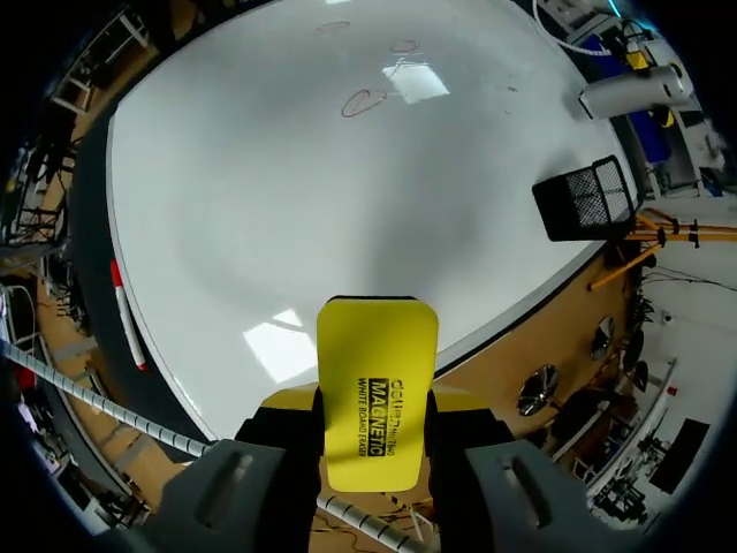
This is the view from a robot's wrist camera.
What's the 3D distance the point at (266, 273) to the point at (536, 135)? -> I get 35.4 centimetres.
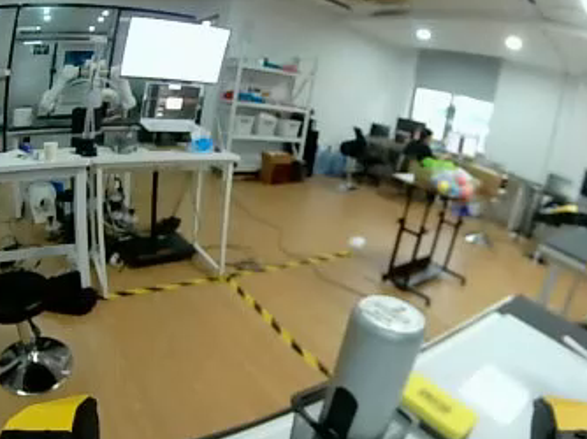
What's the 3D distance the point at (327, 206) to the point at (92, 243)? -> I get 255.8 centimetres.
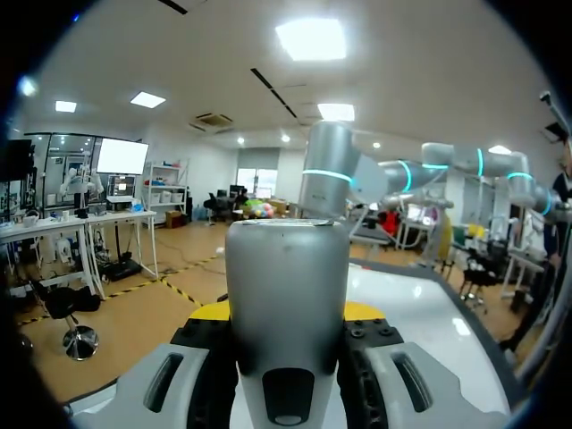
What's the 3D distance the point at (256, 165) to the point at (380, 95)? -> I get 400.0 centimetres.
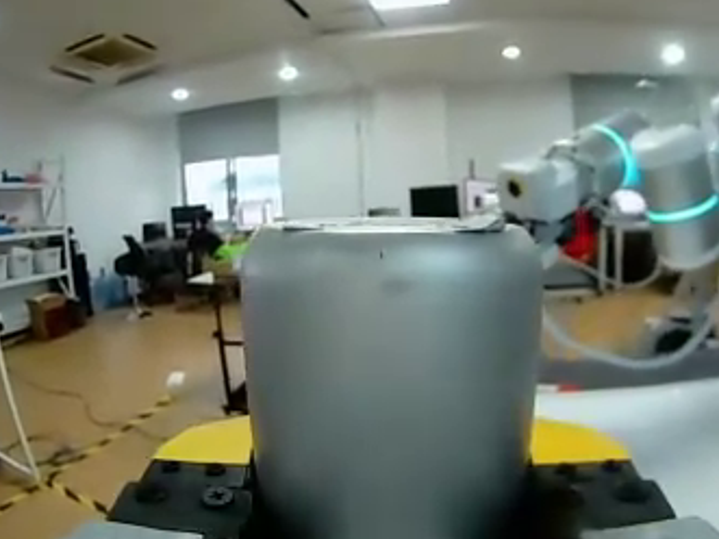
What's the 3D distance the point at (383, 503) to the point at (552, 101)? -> I get 497.2 centimetres.
